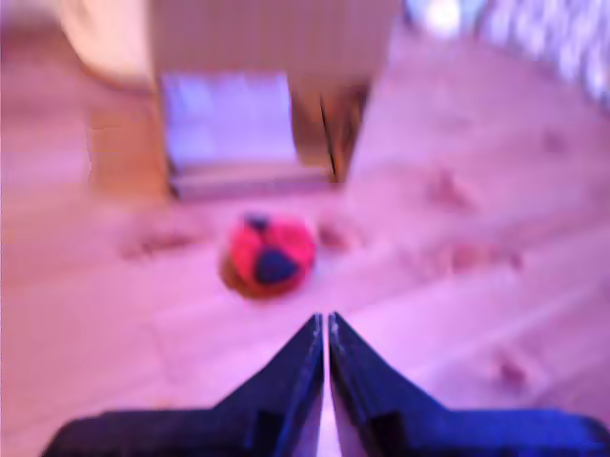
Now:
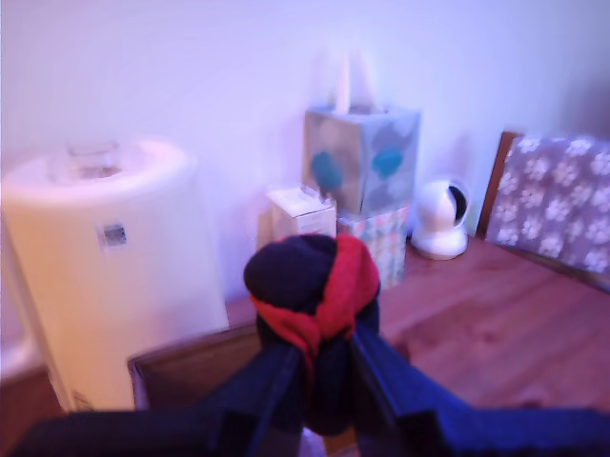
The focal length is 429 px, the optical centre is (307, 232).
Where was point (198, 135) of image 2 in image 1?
out of view
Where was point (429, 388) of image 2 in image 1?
on the gripper
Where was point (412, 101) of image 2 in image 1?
out of view
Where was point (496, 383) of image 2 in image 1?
[445, 110]
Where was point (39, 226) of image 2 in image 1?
out of view
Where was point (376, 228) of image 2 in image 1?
out of view
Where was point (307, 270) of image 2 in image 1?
moved
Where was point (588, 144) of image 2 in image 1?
out of view
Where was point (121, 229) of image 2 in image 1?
out of view
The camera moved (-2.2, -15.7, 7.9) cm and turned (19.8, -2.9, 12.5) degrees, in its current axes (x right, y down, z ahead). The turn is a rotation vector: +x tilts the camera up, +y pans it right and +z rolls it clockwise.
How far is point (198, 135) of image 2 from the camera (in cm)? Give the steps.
Same point in image 1: out of view, so can't triangulate
Depth ≈ 48.7 cm
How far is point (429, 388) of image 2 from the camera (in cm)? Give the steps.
Same point in image 1: it moves with the camera, so can't triangulate
Depth ≈ 8.3 cm
